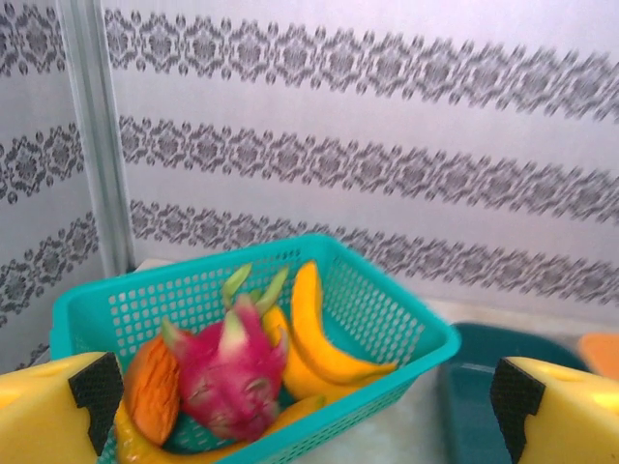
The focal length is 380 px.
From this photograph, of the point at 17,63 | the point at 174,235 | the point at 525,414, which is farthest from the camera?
the point at 174,235

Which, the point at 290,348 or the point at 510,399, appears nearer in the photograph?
the point at 510,399

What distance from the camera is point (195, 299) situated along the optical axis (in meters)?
0.47

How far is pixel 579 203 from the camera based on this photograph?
0.52 metres

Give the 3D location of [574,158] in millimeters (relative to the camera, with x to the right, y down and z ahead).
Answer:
(360, -102, 499)

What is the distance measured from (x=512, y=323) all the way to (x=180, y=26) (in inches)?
25.02

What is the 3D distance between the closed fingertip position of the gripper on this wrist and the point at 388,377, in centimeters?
27.0

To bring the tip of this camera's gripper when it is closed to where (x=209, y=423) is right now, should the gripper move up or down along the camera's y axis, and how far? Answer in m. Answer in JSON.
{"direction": "down", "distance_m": 0.136}

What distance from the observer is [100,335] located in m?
0.40

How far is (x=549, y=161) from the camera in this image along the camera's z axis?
50.6 cm

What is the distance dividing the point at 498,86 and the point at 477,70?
35mm

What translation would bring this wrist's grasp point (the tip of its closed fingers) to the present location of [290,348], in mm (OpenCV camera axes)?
(-15, 97, 346)

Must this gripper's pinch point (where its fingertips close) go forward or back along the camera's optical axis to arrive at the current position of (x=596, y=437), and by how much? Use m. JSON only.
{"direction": "back", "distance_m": 0.031}

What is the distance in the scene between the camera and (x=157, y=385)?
13.87 inches

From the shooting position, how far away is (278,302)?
0.52 meters

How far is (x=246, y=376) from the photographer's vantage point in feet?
1.11

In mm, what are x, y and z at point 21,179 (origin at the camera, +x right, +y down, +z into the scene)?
(-332, -66, 444)

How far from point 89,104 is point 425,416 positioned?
0.58 meters

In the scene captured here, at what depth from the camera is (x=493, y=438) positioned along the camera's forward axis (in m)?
0.40

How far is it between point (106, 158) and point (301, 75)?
0.31 meters

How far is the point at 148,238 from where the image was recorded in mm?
643

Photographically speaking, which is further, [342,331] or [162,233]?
[162,233]

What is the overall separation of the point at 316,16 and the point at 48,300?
51.1cm

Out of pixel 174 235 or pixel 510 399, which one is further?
pixel 174 235

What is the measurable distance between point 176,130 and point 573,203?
57.2 cm

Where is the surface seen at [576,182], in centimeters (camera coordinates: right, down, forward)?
(37.3, -7.2, 51.2)

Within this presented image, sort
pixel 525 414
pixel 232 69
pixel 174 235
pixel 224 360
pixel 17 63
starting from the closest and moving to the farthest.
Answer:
1. pixel 525 414
2. pixel 224 360
3. pixel 17 63
4. pixel 232 69
5. pixel 174 235
